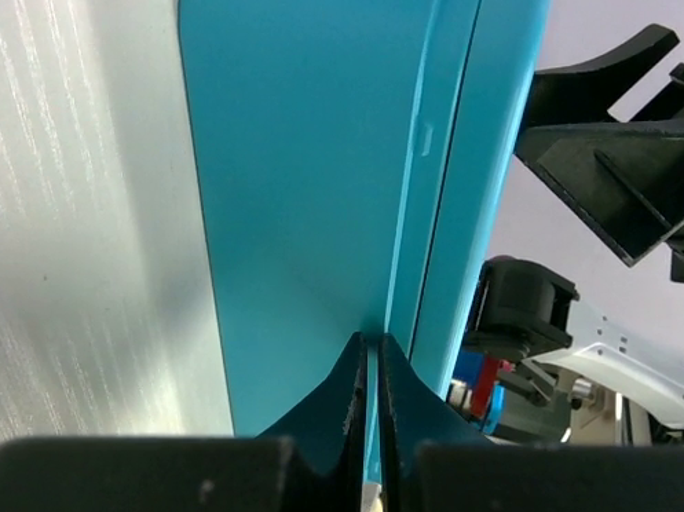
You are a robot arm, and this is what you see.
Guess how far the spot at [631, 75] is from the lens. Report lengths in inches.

Maybe 11.7 inches.

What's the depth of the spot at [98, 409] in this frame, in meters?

0.119 meters.

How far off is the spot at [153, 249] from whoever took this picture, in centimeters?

It's 12.5 centimeters away.

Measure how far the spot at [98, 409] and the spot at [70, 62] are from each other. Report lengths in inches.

About 2.8 inches.

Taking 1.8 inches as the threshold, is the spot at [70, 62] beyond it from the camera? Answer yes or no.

Yes

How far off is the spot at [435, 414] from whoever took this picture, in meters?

The camera is 0.086 meters from the spot at [435, 414].

